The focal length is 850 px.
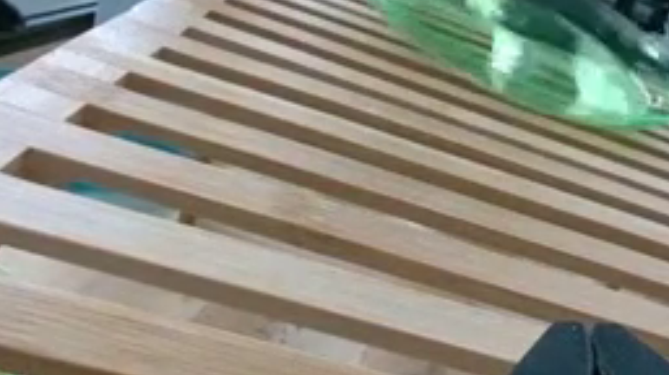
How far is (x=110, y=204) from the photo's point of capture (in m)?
0.149

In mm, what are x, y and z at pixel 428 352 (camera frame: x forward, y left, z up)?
(138, -16, -27)

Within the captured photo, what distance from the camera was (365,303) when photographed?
0.141 metres

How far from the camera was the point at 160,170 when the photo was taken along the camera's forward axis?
165 mm

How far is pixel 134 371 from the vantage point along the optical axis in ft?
0.368

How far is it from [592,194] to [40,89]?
14.1 cm

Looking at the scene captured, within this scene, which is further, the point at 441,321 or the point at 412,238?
the point at 412,238

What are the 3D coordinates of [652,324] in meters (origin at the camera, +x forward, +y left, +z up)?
(0.167, -0.066, -0.029)

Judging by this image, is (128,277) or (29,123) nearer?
(128,277)

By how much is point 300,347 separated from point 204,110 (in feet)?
0.266

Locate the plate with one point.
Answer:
(519, 22)

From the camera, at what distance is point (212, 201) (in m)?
0.161

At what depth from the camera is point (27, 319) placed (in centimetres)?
11.7

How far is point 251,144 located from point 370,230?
3.7 cm

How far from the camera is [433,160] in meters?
0.215

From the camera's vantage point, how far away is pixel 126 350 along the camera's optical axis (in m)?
0.115

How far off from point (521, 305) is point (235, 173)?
0.206 feet
